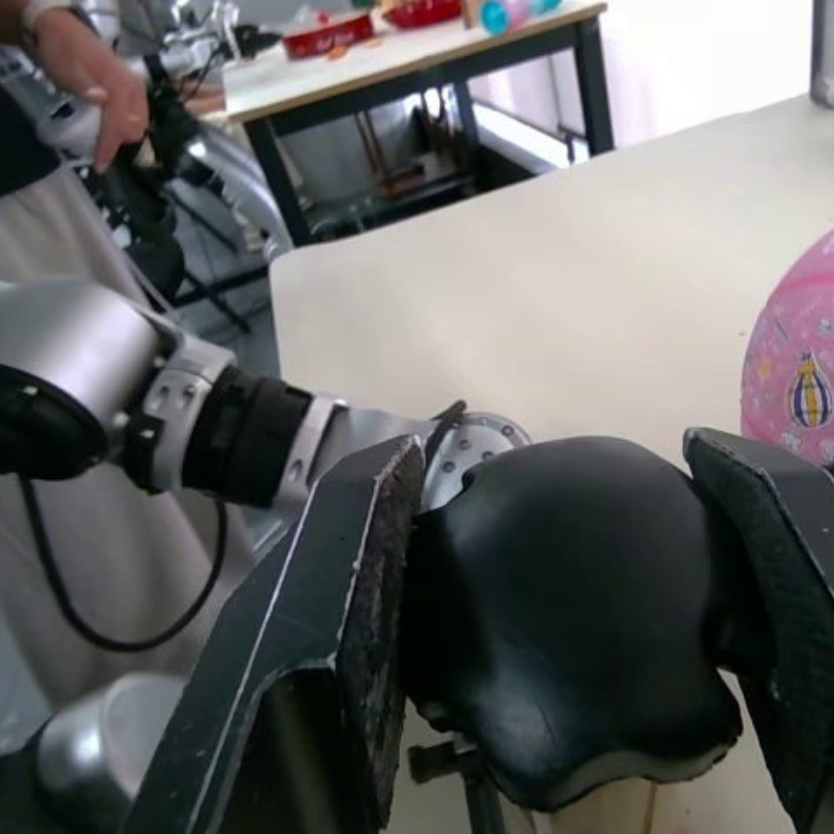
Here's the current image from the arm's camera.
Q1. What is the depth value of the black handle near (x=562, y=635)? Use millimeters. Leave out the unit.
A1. 71

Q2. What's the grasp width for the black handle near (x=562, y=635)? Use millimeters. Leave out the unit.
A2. 38

